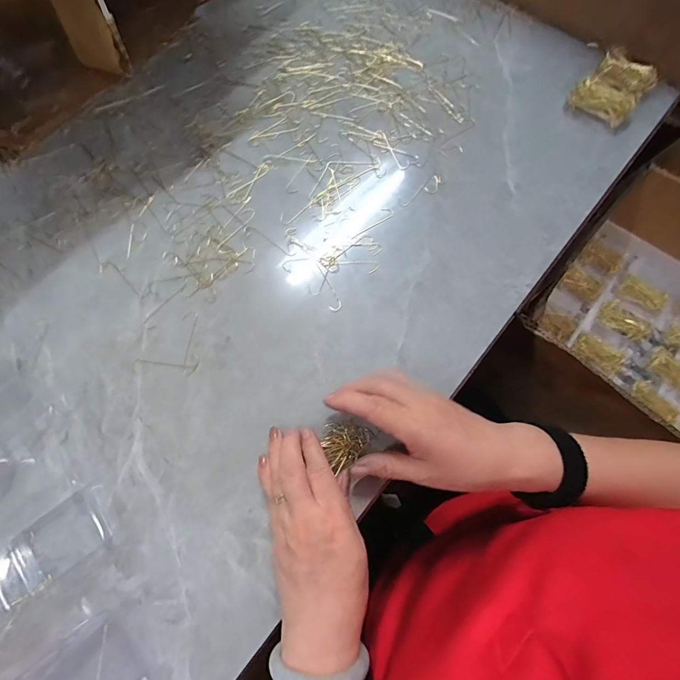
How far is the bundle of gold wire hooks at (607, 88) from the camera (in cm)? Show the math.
Opposite edges: (623, 50), (573, 109)
Actual size ≈ 10.0 cm
Size in the image = √((623 − 573)² + (109 − 50)²) = 77 px
Focal length ≈ 370 px
Depth = focal length × actual size / size in the image = 370 × 10.0 / 77 = 48.1 cm
